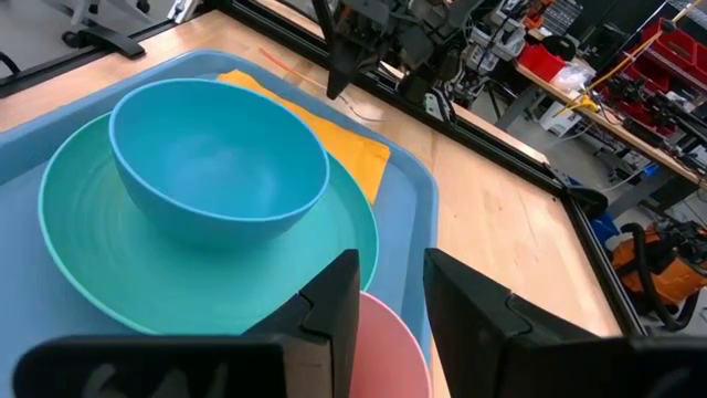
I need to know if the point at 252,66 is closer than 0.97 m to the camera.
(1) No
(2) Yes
(2)
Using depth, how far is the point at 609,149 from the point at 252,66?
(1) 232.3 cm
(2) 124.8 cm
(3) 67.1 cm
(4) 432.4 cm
(4)
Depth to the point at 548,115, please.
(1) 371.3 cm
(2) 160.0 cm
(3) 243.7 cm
(1)
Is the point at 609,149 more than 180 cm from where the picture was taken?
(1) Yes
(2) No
(1)
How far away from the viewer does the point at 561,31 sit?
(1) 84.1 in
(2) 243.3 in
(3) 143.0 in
(3)
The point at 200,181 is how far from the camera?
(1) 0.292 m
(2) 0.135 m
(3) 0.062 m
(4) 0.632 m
(1)
